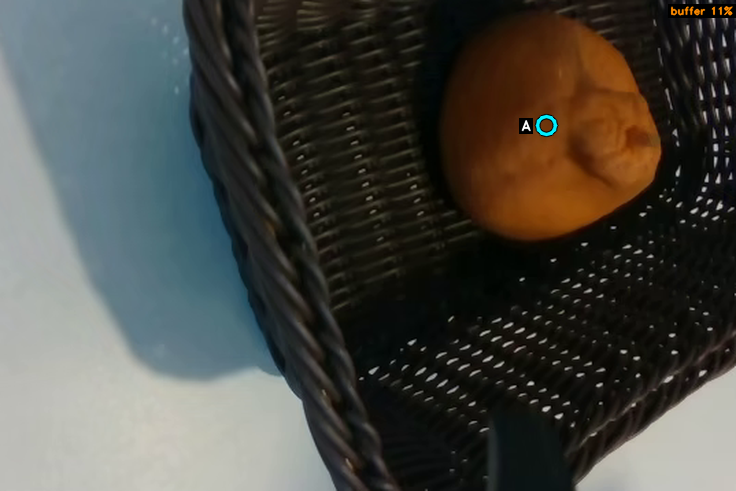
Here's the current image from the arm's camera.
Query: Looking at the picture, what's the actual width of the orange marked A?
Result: 0.077 metres
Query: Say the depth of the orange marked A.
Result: 0.253 metres
